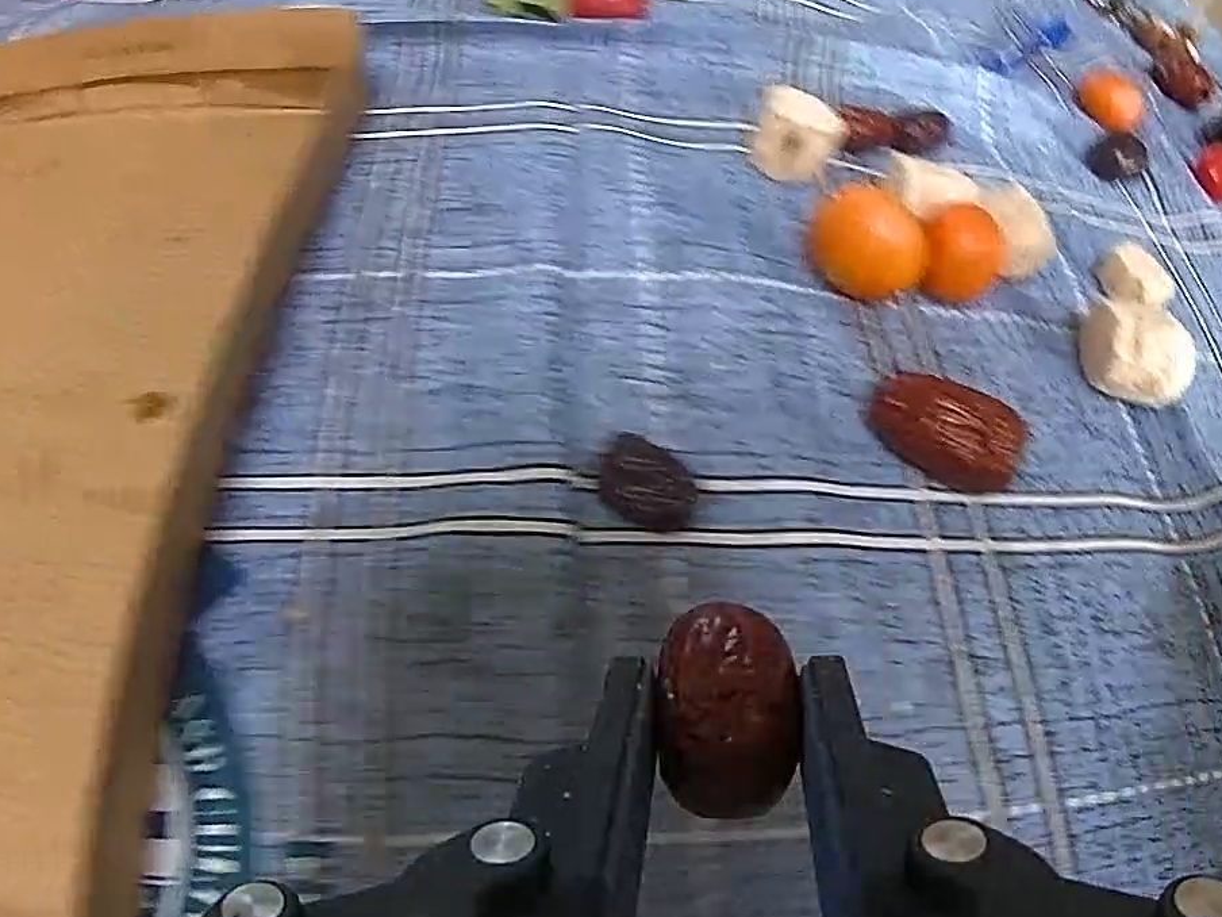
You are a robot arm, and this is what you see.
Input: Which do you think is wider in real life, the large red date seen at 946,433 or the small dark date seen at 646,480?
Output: The large red date.
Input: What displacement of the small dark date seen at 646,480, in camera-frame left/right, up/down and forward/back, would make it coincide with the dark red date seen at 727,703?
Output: 0.7 in right, then 1.2 in down, then 3.2 in back.
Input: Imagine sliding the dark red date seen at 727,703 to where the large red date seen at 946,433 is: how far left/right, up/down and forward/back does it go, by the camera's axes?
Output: 2.3 in right, then 1.6 in up, then 3.9 in forward.
